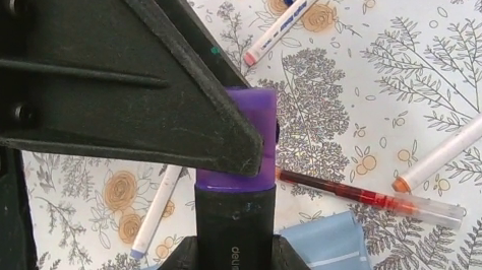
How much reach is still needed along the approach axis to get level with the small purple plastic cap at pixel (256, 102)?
Close to 22 mm.
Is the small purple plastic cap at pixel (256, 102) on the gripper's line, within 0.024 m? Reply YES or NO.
NO
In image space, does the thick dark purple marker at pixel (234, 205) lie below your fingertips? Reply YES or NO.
NO.
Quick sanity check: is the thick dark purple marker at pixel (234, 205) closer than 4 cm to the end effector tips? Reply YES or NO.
YES
